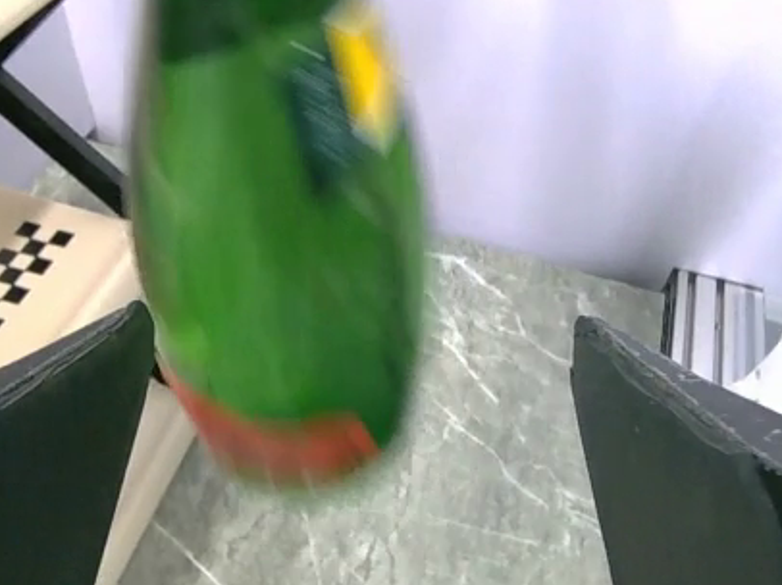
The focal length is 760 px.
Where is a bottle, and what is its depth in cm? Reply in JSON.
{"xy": [274, 197], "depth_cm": 14.3}
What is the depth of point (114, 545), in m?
0.544
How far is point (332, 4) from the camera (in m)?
0.130
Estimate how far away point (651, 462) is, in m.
0.102
